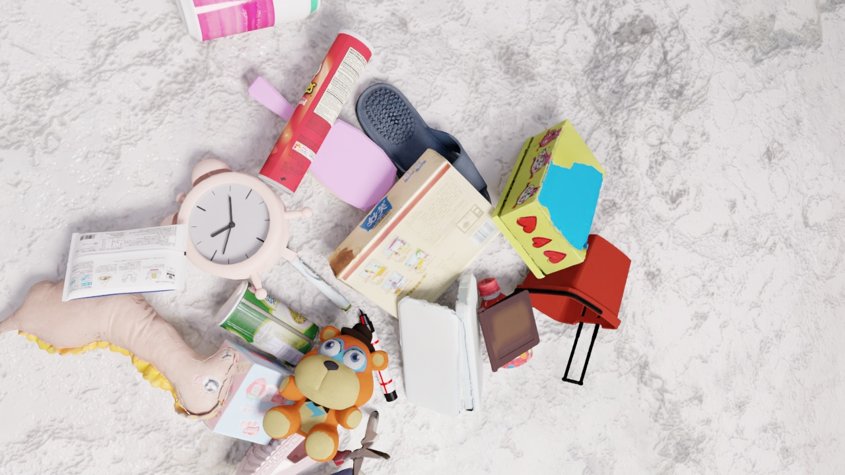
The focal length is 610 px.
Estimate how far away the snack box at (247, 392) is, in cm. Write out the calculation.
Opposite edges: (258, 352), (235, 438)
Actual span across the view ≈ 11.4 cm
Span in pixels = sqrt((258 - 235)^2 + (438 - 352)^2) = 89 px
Depth = focal length * actual span / span in pixels = 610 * 11.4 / 89 = 78.1 cm
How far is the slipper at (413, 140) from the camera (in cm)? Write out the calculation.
Opposite edges: (361, 93), (490, 203)
Actual span across the view ≈ 24.1 cm
Span in pixels = sqrt((490 - 361)^2 + (203 - 93)^2) = 170 px
Depth = focal length * actual span / span in pixels = 610 * 24.1 / 170 = 86.5 cm
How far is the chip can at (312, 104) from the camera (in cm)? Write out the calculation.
Opposite edges: (359, 36), (275, 185)
Actual span across the view ≈ 21.7 cm
Span in pixels = sqrt((359 - 275)^2 + (185 - 36)^2) = 171 px
Depth = focal length * actual span / span in pixels = 610 * 21.7 / 171 = 77.4 cm
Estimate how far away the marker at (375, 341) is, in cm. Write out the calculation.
Opposite edges: (360, 309), (390, 402)
Actual span across the view ≈ 14.3 cm
Span in pixels = sqrt((390 - 360)^2 + (402 - 309)^2) = 98 px
Depth = focal length * actual span / span in pixels = 610 * 14.3 / 98 = 89.0 cm
